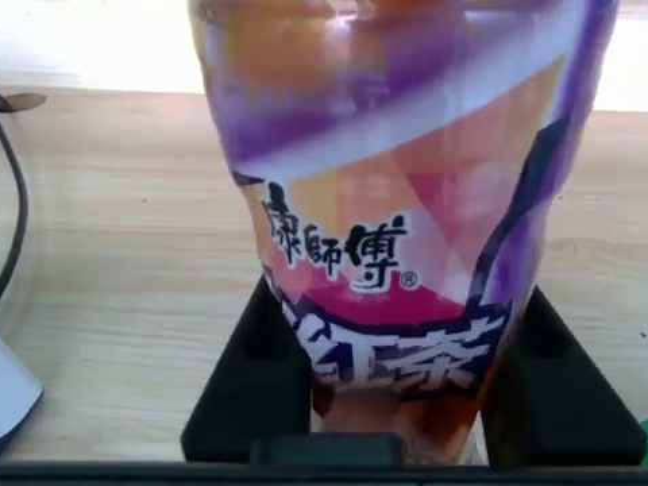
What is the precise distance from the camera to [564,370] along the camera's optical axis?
7.4cm

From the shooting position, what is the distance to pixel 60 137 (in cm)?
41.6

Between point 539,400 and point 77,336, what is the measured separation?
0.24 metres

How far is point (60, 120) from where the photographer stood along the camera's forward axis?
440mm

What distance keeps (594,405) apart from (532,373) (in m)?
0.01

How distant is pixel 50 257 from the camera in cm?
29.4

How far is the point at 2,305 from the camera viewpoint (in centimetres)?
26.5

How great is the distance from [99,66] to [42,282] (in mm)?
304

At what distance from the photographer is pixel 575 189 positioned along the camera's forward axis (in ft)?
1.14

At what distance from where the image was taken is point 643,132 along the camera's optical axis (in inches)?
16.43

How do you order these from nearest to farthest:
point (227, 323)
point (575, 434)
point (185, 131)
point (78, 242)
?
1. point (575, 434)
2. point (227, 323)
3. point (78, 242)
4. point (185, 131)

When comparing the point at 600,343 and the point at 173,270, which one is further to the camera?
the point at 173,270

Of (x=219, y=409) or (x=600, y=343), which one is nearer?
(x=219, y=409)

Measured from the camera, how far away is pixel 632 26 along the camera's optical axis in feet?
1.30

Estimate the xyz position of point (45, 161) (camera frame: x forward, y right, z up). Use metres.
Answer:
(0.382, -0.228, 0.067)

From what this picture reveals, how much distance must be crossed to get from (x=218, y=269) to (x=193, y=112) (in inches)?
9.17

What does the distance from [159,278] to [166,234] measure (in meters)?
0.04

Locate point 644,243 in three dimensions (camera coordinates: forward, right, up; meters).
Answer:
(0.298, 0.227, -0.001)

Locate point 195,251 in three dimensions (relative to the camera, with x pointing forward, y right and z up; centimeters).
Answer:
(29.6, -8.3, -0.6)

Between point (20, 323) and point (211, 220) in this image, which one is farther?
point (211, 220)

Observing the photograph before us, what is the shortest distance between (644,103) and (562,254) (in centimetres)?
28.2

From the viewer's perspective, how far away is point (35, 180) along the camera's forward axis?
359 mm

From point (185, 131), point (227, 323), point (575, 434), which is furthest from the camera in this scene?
point (185, 131)
